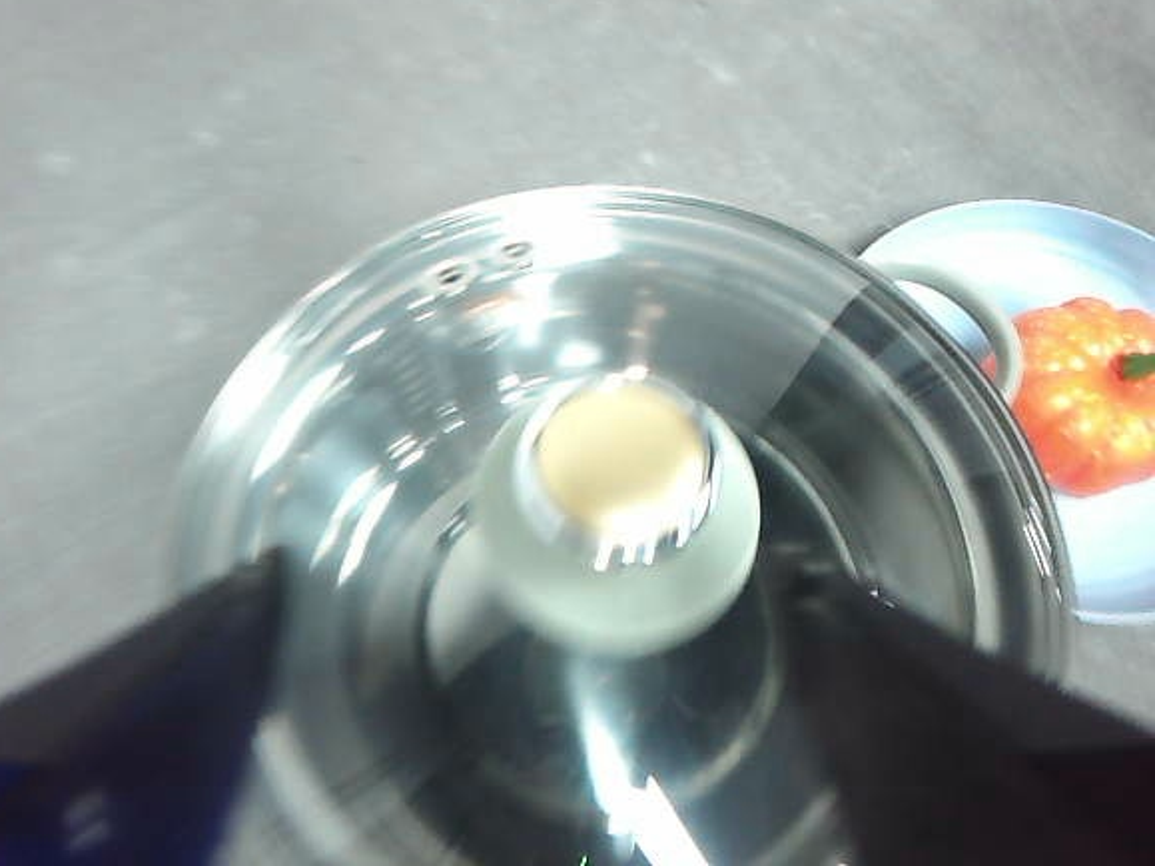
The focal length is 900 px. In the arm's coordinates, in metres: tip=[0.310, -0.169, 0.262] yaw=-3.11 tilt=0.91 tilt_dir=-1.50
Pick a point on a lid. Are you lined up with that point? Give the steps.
Lid: at (527, 445)
Where the gripper would land if lowered straight down: (565, 778)
Error right in the picture ≈ -0.003 m
Error up in the picture ≈ 0.050 m
Picture right, in the arm's axes = (cos(yaw), sin(yaw)) = (cos(-3.11), sin(-3.11)) = (-1.000, -0.032)
Picture up, in the arm's axes = (-sin(yaw), cos(yaw)) = (0.032, -1.000)
Move = error right × picture right + error up × picture up = -0.003 × (-1.000, -0.032) + 0.050 × (0.032, -1.000) = (0.005, -0.050) m
Goal = tip + move = (0.310, -0.169) + (0.005, -0.050) = (0.315, -0.219) m
Distance to move = √(0.005² + (-0.050)²) = 0.050 m
Lined up (within 0.02 m)? 0.050 ≥ 0.02, so no
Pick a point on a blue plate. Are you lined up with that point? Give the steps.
Blue plate: at (1032, 252)
Where the gripper would land if lowered straight down: (565, 778)
Error right in the picture ≈ 0.239 m
Error up in the picture ≈ 0.250 m
Picture right, in the arm's axes = (cos(yaw), sin(yaw)) = (cos(-3.11), sin(-3.11)) = (-1.000, -0.032)
Picture up, in the arm's axes = (-sin(yaw), cos(yaw)) = (0.032, -1.000)
Move = error right × picture right + error up × picture up = 0.239 × (-1.000, -0.032) + 0.250 × (0.032, -1.000) = (-0.231, -0.258) m
Goal = tip + move = (0.310, -0.169) + (-0.231, -0.258) = (0.079, -0.427) m
Distance to move = √((-0.231)² + (-0.258)²) = 0.346 m
Lined up (within 0.02 m)? 0.346 ≥ 0.02, so no
